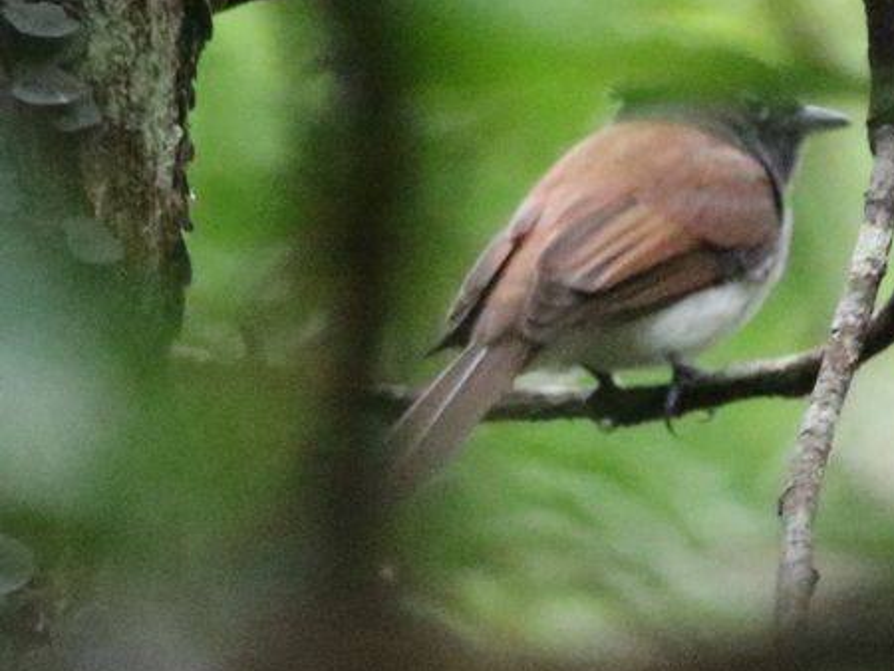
What's the camera's distance to the bird (centimeters)? Roughly is fine. Answer in a sentence.

It's about 82 cm away.

Order pixel (183, 507) and pixel (602, 304) by distance to the camera: which is closest? Answer in a sentence.

The closer one is pixel (183, 507).

How far does the camera sit from pixel (380, 94) (centimeters)? Roughly is fine. Tell me briefly.

Somewhere near 31 cm.

